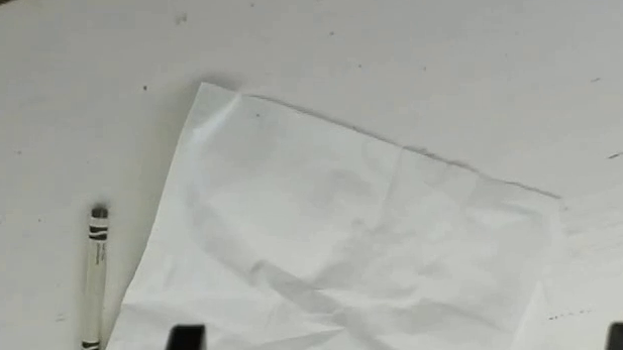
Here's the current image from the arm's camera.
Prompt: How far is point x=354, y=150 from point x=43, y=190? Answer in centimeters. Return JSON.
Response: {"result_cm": 15.8}

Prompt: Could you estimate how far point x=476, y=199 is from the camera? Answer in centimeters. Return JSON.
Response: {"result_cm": 37.4}

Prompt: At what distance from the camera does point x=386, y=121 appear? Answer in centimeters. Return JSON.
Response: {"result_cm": 37.1}

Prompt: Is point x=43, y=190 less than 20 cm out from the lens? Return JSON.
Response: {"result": false}

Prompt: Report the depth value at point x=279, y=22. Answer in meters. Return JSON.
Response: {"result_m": 0.366}

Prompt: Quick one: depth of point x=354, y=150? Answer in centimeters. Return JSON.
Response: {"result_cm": 37.0}

